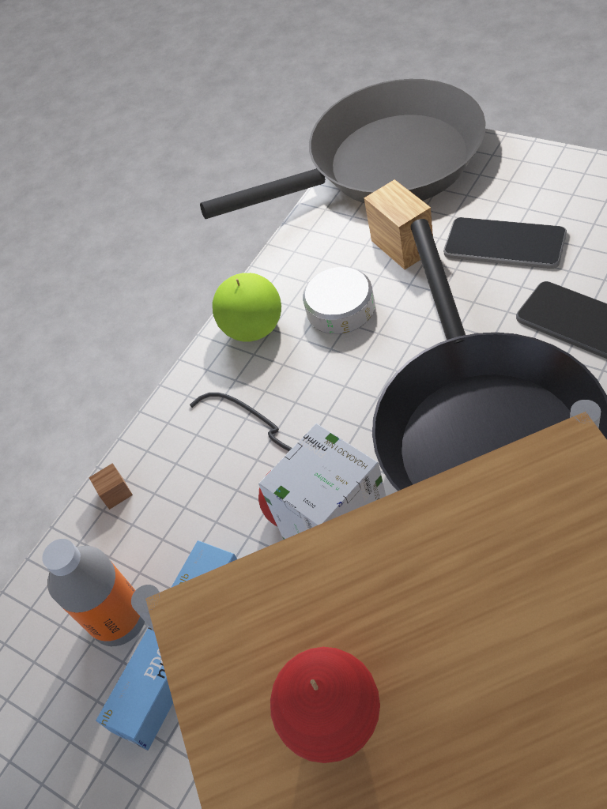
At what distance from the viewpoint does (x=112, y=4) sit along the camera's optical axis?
3265 mm

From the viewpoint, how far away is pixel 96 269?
2.406 metres

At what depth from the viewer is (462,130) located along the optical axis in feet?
3.947

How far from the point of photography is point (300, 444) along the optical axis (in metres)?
0.728

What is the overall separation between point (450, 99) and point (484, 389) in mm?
489

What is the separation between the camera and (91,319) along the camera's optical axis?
2.292 meters

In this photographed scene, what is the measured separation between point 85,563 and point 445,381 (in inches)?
17.08

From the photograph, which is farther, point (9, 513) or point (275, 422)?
point (9, 513)

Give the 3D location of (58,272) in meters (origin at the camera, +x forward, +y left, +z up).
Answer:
(2.428, 0.690, 0.372)

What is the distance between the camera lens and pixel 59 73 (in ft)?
10.000

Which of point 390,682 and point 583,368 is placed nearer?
point 390,682

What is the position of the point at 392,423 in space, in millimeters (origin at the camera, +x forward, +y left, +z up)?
(925, -95, -21)

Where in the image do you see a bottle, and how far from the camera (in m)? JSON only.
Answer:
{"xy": [92, 592], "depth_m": 0.777}

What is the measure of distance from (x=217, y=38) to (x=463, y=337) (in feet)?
7.906

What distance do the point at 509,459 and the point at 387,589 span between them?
12.1cm

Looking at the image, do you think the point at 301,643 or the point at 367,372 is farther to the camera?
the point at 367,372

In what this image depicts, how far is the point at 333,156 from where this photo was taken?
123.1 centimetres

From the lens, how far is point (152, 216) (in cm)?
249.4
